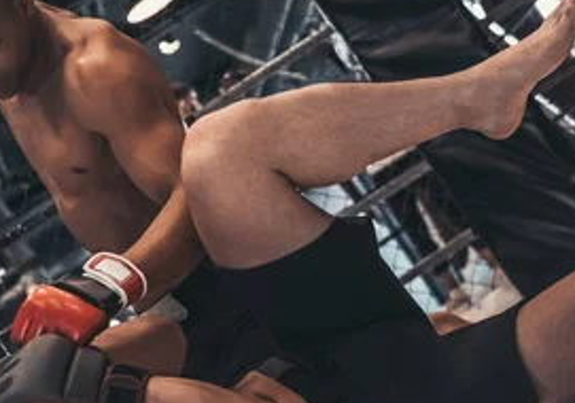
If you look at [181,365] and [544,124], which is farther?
[544,124]

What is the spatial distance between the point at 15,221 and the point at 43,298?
3.14 m

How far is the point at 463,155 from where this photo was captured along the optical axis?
9.44 ft

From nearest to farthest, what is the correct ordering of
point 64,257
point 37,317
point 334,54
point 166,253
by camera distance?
point 37,317 < point 166,253 < point 334,54 < point 64,257

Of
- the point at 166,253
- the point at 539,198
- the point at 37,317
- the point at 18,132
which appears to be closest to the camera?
the point at 37,317

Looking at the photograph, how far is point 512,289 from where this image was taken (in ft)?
10.3

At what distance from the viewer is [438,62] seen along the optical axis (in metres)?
2.88

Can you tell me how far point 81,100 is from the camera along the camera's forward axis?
2.12 m

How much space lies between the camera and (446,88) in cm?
159

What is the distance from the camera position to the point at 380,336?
1.67m

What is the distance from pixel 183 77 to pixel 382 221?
12.4ft

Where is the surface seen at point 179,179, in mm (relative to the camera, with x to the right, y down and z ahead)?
(-184, -38, 2021)

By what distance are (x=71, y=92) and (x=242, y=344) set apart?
1.84 ft

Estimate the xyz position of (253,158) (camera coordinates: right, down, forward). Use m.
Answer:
(-0.05, -0.06, 1.58)

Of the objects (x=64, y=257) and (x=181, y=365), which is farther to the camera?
(x=64, y=257)

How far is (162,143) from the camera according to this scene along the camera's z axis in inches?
81.0

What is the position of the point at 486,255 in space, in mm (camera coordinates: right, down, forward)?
(701, 192, 4206)

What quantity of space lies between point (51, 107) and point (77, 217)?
0.75 feet

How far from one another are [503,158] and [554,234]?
22cm

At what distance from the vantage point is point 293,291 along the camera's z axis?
1.66 meters

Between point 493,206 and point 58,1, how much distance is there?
4773mm

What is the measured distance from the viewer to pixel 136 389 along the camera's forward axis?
1492mm

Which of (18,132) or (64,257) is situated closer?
(18,132)
